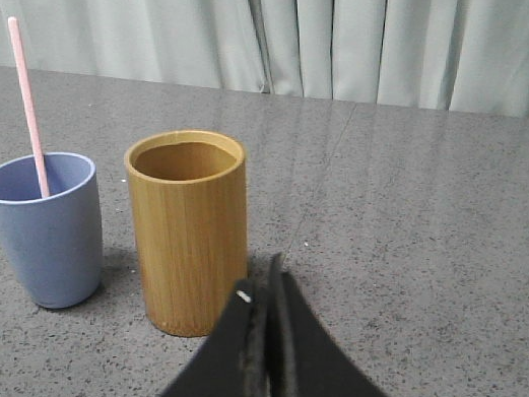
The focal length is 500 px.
Switching this landscape shot to portrait by rotating it 90 degrees to the left, is the bamboo cylinder located at (185, 173) above or below the blue cup?
above
To pan the camera from the blue cup toward the bamboo cylinder located at (185, 173), which way should it not turn, right or left?
left
